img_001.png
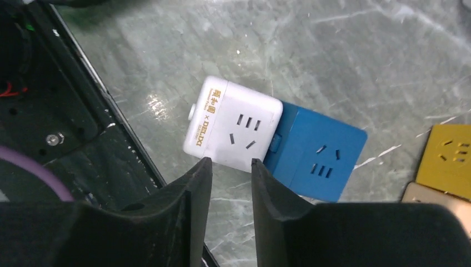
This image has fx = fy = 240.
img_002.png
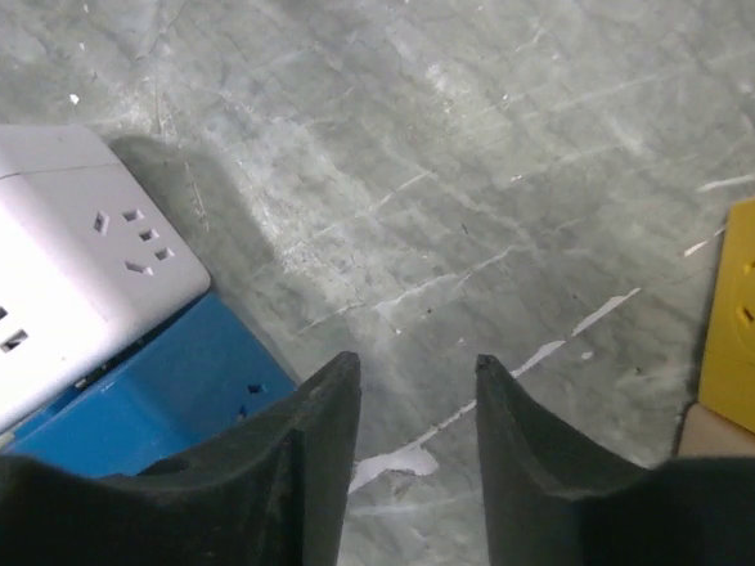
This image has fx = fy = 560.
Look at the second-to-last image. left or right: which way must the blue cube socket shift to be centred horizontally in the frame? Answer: left
